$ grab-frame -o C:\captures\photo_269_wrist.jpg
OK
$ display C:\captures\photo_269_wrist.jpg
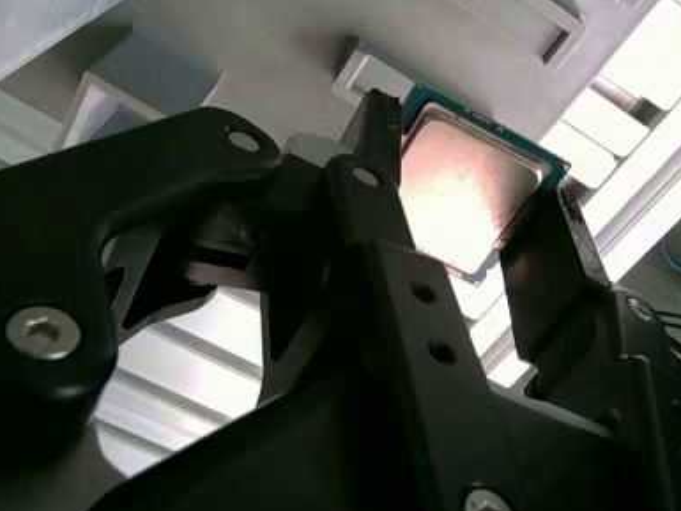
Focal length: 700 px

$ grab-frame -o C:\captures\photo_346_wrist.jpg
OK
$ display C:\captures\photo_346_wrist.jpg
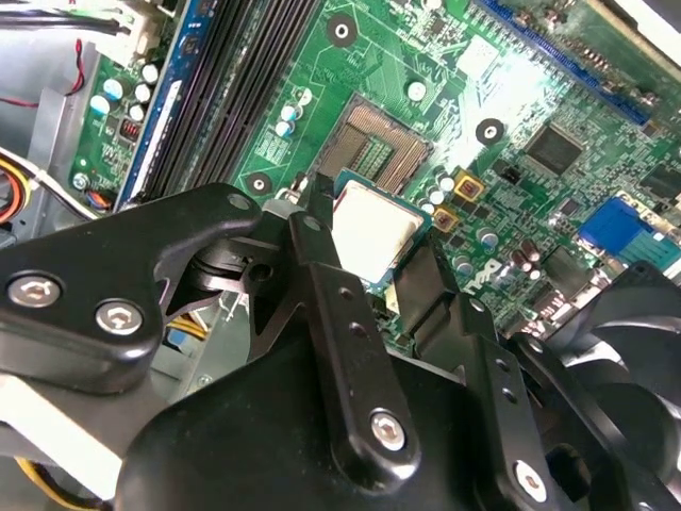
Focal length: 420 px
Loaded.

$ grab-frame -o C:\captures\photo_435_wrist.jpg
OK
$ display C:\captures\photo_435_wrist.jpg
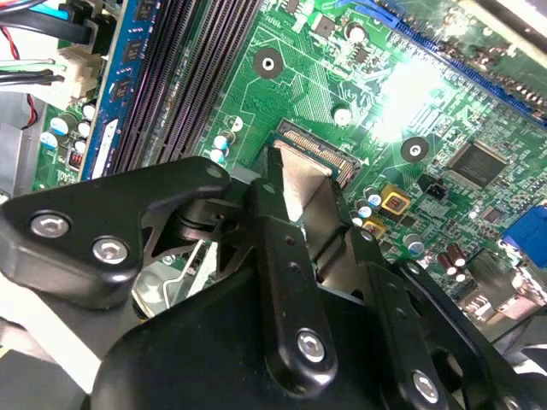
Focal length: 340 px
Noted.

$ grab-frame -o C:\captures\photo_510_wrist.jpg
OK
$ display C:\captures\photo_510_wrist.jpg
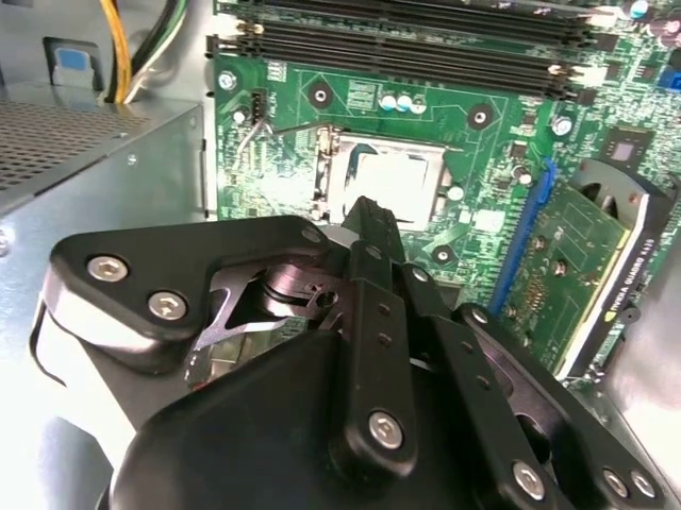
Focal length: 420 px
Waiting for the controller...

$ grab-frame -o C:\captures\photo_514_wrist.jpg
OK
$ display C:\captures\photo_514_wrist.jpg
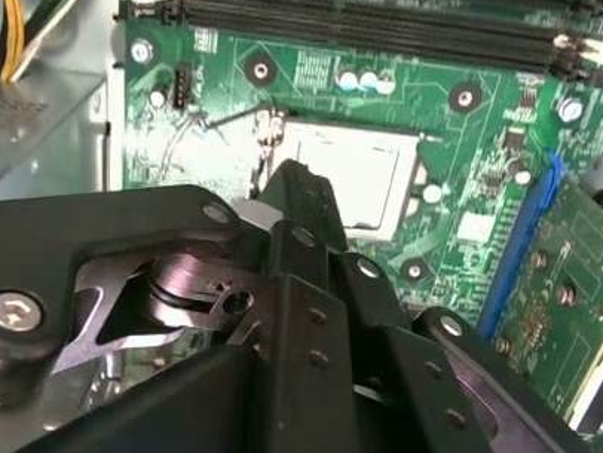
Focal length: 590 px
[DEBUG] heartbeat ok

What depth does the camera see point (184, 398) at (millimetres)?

74

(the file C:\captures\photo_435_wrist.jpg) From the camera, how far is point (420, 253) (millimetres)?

172

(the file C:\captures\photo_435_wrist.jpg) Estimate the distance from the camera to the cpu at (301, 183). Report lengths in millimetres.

160

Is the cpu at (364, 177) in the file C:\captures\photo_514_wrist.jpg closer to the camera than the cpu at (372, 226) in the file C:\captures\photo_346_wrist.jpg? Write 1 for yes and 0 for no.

0

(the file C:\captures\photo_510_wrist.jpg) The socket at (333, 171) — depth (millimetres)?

210

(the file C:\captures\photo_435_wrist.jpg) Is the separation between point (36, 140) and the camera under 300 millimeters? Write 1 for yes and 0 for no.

1

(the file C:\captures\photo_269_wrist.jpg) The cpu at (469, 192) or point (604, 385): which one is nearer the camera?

point (604, 385)

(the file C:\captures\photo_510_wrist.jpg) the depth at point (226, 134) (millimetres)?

207

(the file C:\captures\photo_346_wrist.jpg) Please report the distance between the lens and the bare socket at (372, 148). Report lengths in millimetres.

186

